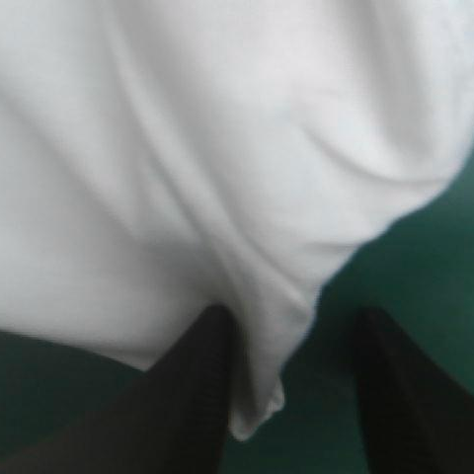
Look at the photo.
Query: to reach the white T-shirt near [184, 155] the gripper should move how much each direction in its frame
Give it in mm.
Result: left 21 millimeters, up 51 millimeters and back 12 millimeters
